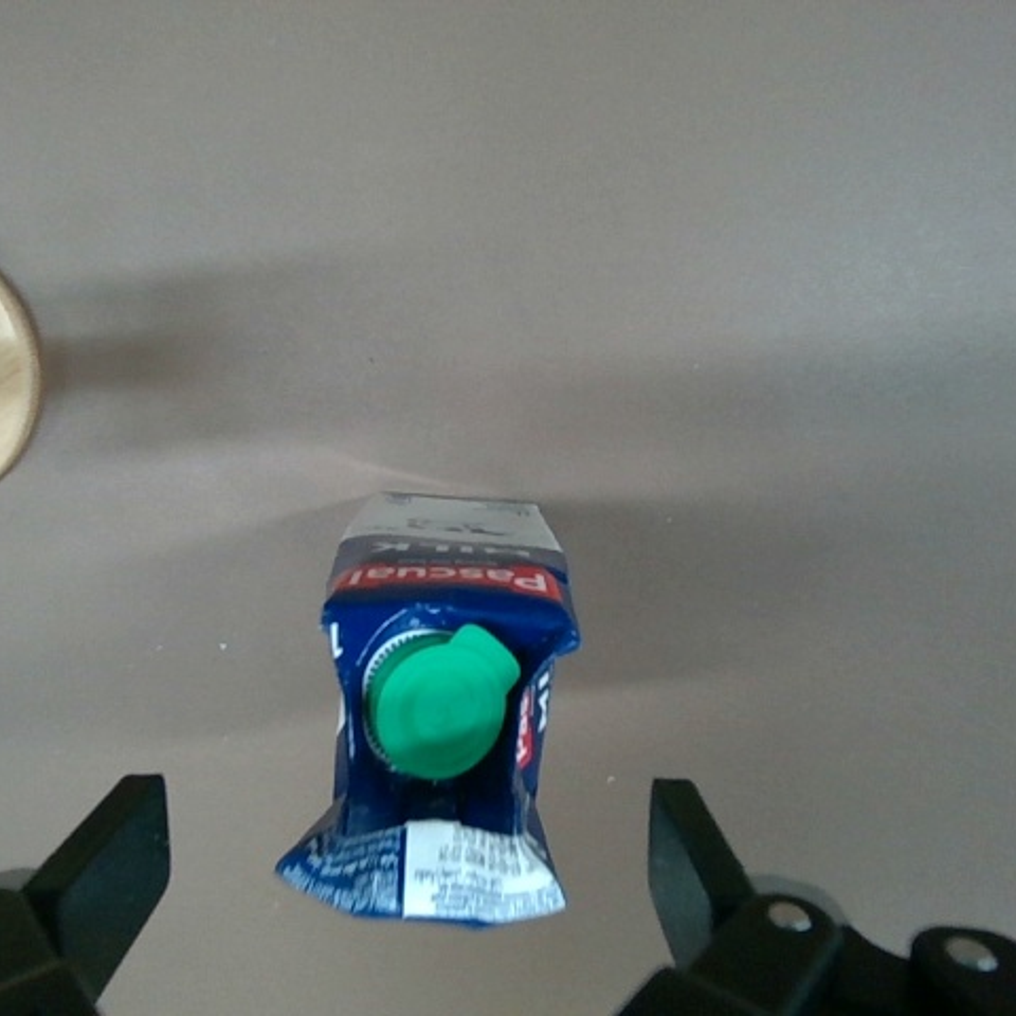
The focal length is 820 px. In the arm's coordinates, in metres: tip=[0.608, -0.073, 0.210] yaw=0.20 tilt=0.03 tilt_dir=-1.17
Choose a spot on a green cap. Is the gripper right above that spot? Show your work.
Green cap: at (437, 693)
Spot straight below the gripper: (413, 783)
Gap right in the image ≈ 0.005 m
Gap up in the image ≈ 0.021 m
Image right, in the arm's axes = (cos(yaw), sin(yaw)) = (cos(0.20), sin(0.20)) = (0.980, 0.199)
Image up, in the arm's axes = (-sin(yaw), cos(yaw)) = (-0.199, 0.980)
Move = gap right * image right + gap up * image up = 0.005 * (0.980, 0.199) + 0.021 * (-0.199, 0.980) = (0.001, 0.022) m
New position = tip + move = (0.608, -0.073) + (0.001, 0.022) = (0.609, -0.051) m
Length of the move = sqrt(0.001^2 + 0.022^2) = 0.022 m
Lined up (within 0.02 m)? 0.022 >= 0.02, so no
